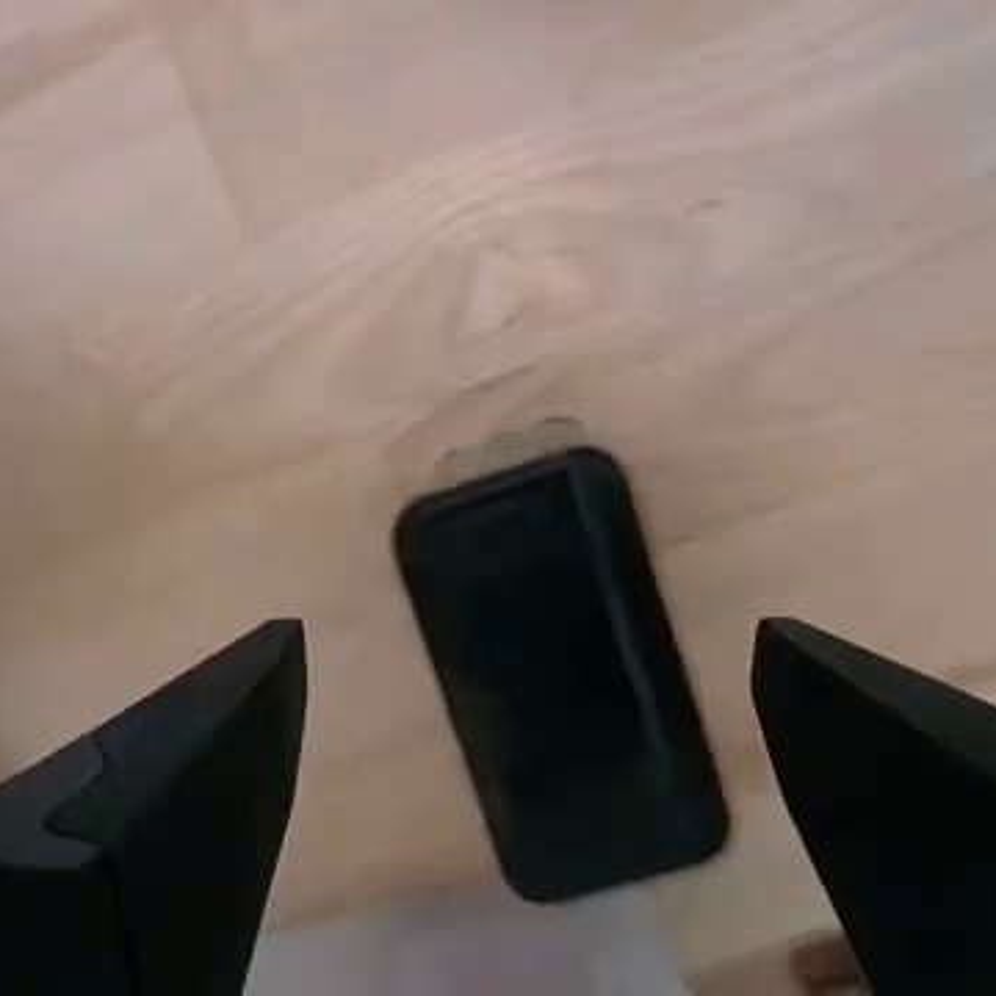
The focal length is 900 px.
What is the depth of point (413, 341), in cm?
18.9
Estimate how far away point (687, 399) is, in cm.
18.6
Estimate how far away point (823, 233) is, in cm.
17.9
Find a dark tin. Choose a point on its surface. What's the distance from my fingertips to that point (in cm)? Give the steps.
Where the fingertips would meet: at (524, 663), depth ≈ 11.0 cm
Dark tin: at (551, 673), depth ≈ 11.3 cm
Forward = object depth - fingertip depth = 11.3 - 11.0 = 0.3 cm
Right of the fingertips ≈ 0.4 cm
Down from the fingertips ≈ 0.2 cm
Straight-line distance = sqrt(forward^2 + right^2 + down^2) = sqrt(0.3^2 + 0.4^2 + 0.2^2) = 0.5 cm
